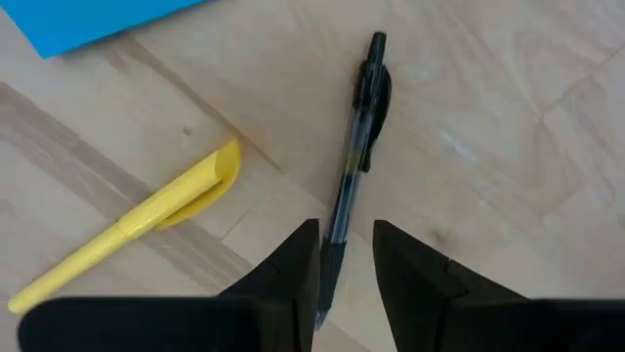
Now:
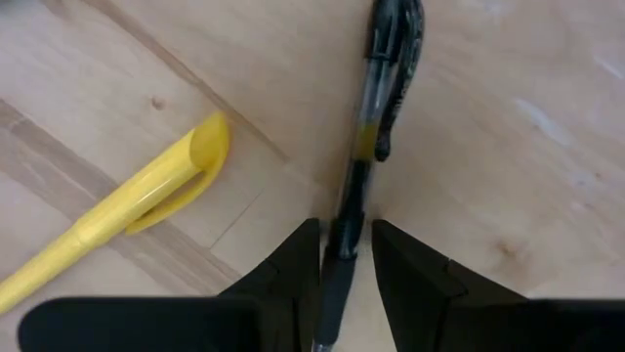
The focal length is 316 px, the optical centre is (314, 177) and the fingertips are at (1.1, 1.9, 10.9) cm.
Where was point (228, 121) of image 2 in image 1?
[241, 145]
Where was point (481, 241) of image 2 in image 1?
[422, 229]
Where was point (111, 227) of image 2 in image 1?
[148, 223]
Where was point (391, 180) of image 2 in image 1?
[364, 188]
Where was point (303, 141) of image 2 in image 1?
[295, 160]
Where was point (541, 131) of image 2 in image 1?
[457, 152]
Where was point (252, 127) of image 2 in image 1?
[258, 149]
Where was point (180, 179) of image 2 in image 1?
[204, 186]
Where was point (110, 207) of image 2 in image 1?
[147, 208]
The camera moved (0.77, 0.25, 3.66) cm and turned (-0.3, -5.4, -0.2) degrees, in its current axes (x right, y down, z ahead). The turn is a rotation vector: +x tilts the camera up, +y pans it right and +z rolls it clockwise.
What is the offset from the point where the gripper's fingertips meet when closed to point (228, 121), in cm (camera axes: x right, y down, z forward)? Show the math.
Match in image 1: (241, 145)
Lens distortion: small
Corrected for the turn = (241, 145) rotated by (0.3, 5.4, 0.2) degrees = (272, 144)
Parallax in x = 272 - 228 = 44 px
Pixels from centre = 272 - 314 = -42 px
Depth = (focal length * move right - pixels from centre * move ahead) / parallax = (316 * 0.77 - (-42) * 3.66) / 44 = (243.32 - (-153.72)) / 44 = 397.04 / 44 = 9.0 cm
Right of the camera = (x - centre x) * depth / focal length = (228 - 314) * 9.0 / 316 = -2.4 cm
Down from the camera = (y - centre y) * depth / focal length = (121 - 177) * 9.0 / 316 = -1.6 cm
From the fingertips = (right, down, depth) - fingertips = (-2.4, -1.6, 9.0) - (1.1, 1.9, 10.9) = (-3.5, -3.5, -1.9) cm
Between the fingers? no
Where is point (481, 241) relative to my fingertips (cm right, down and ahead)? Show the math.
Match in image 1: (422, 229)
Lens distortion: small
Corrected for the turn = (422, 229) rotated by (0.3, 5.4, 0.2) degrees = (456, 230)
Parallax in x = 456 - 481 = -25 px
Pixels from centre = 456 - 314 = 142 px
Depth = (focal length * move right - pixels from centre * move ahead) / parallax = (316 * 0.77 - 142 * 3.66) / (-25) = (243.32 - 519.72) / (-25) = -276.4 / (-25) = 11.1 cm
Right of the camera = (x - centre x) * depth / focal length = (481 - 314) * 11.1 / 316 = 5.9 cm
Down from the camera = (y - centre y) * depth / focal length = (241 - 177) * 11.1 / 316 = 2.2 cm
From the fingertips = (right, down, depth) - fingertips = (5.9, 2.2, 11.1) - (1.1, 1.9, 10.9) = (4.8, 0.3, 0.2) cm
Between the fingers? maybe
